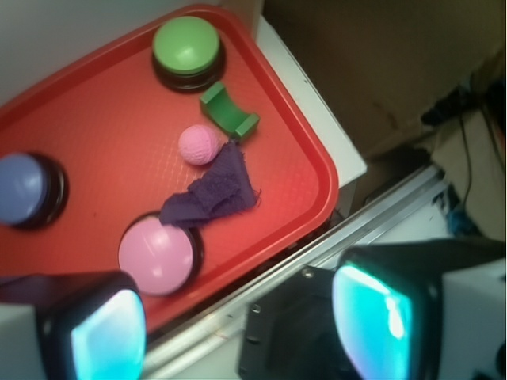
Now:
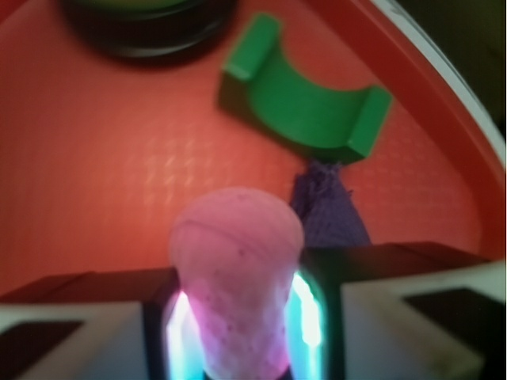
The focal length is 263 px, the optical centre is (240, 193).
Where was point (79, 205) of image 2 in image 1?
[142, 137]
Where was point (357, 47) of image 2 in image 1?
[268, 97]
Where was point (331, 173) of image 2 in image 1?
[231, 142]
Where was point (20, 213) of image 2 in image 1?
[119, 135]
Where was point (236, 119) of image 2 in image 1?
[207, 117]
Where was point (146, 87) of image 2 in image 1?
[176, 99]
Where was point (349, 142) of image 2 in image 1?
[236, 130]
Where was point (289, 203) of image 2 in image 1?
[218, 153]
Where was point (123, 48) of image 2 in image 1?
[170, 84]
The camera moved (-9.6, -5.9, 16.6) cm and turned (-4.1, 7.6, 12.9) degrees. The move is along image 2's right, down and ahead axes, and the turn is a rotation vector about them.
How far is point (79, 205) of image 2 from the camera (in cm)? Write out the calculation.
Match in image 1: (142, 137)
Lens distortion: small
With the camera's turn undone = (142, 137) rotated by (4.1, -7.6, -12.9) degrees = (85, 142)
Shift in y = 142 - 205 = -63 px
Pixels from centre = 142 - 193 = -51 px
Depth = (focal length × move down - pixels from centre × move ahead) / shift = (263 × (-5.9) - (-51) × 16.6) / (-63) = (-1551.7 - (-846.6)) / (-63) = -705.1 / (-63) = 11.2 cm
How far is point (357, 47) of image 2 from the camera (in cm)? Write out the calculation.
Match in image 1: (268, 97)
Lens distortion: too large to triangulate
Depth ≈ 13.0 cm
